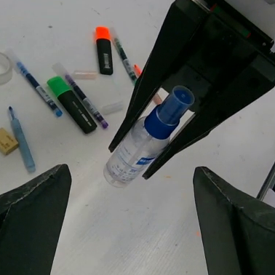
Range to the tan eraser located at [3, 141]? [cm] Answer in JSON.
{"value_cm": 38}
Please estimate how far the green highlighter located at [71, 103] lies from the tan eraser located at [3, 141]. [cm] Answer in JSON.
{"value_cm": 11}
I need the depth offset of the bottle located at [140, 145] relative to the spot at [67, 193], please. [cm] Answer in JSON.
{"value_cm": 7}
Is the blue pen located at [21, 138] more than 19 cm from where the picture was taken? Answer in JSON.
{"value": true}
How far does the green highlighter located at [71, 103] lie from the point of view of this shot? [cm] Answer in JSON.
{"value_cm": 44}
Find the real distance, not the image one, between the bottle located at [140, 145] and the orange highlighter located at [104, 50]. [cm] Answer in JSON.
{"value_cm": 35}
